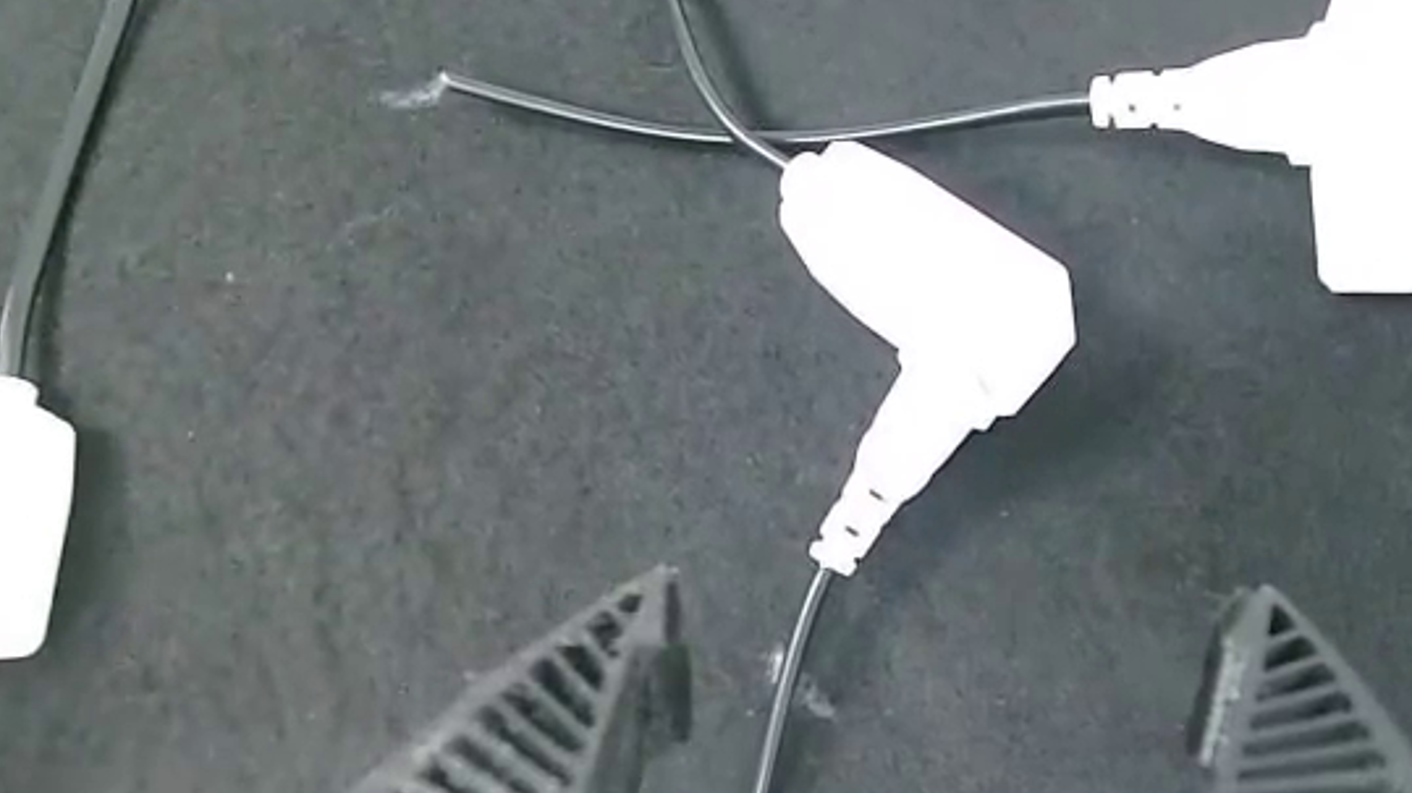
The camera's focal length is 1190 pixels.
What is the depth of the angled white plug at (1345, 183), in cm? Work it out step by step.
True span ≈ 4.5 cm
Edges: (1280, 41), (1395, 291)
Span in pixels = √((1395 - 1280)² + (291 - 41)²) = 275 px
Depth = focal length · true span / span in pixels = 1190 · 4.5 / 275 = 19.5 cm
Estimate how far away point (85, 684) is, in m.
0.232
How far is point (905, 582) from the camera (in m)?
0.205
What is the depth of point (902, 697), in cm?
20.0
